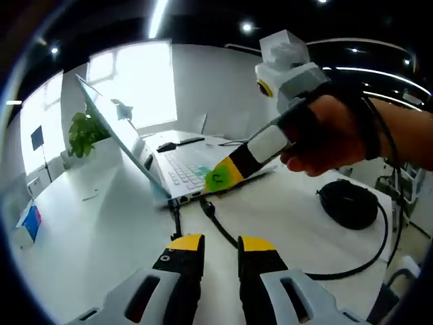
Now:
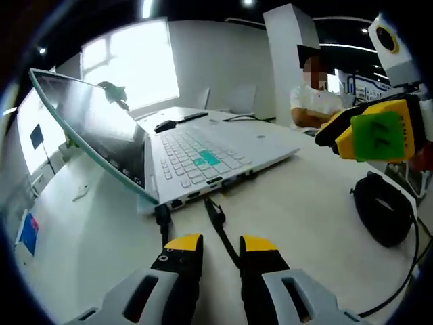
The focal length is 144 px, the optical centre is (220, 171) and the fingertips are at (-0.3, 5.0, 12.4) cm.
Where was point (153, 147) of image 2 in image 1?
[160, 162]
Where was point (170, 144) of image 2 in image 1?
[174, 161]
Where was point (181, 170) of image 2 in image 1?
[186, 178]
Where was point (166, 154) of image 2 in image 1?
[172, 168]
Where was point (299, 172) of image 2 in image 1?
[275, 182]
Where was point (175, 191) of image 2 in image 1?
[183, 191]
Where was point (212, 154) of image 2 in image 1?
[209, 169]
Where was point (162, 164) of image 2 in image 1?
[170, 174]
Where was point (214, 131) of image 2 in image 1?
[211, 153]
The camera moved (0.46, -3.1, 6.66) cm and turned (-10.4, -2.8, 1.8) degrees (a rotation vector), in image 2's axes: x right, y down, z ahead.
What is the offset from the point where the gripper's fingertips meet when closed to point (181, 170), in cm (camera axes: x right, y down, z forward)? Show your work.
Match in image 1: (186, 178)
Lens distortion: small
Corrected for the turn = (186, 178) rotated by (10.4, 2.8, -1.8) degrees = (193, 153)
Parallax in y = 153 − 170 = -17 px
Pixels from centre = 153 − 171 = -18 px
Depth = (focal length × move down − pixels from centre × move ahead) / parallax = (144 × (-3.1) − (-18) × 6.66) / (-17) = (-446.4 − (-119.88)) / (-17) = -326.52 / (-17) = 19.2 cm
Right of the camera = (x − centre x) × depth / focal length = (181 − 220) × 19.2 / 144 = -5.2 cm
Down from the camera = (y − centre y) × depth / focal length = (170 − 171) × 19.2 / 144 = -0.1 cm
From the fingertips = (right, down, depth) − fingertips = (-5.2, -0.1, 19.2) − (-0.3, 5.0, 12.4) = (-4.9, -5.1, 6.8) cm
Is that point where the fingertips would close? no
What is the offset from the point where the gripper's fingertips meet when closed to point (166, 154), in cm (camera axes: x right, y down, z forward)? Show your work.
Match in image 1: (172, 168)
Lens distortion: too large to triangulate
Estimated depth ≈ 26.4 cm
Right of the camera ≈ -10.4 cm
Down from the camera ≈ -3.3 cm
From the fingertips = (right, down, depth) − fingertips = (-10.4, -3.3, 26.4) − (-0.3, 5.0, 12.4) = (-10.1, -8.3, 14.0) cm
Is that point where the fingertips would close? no
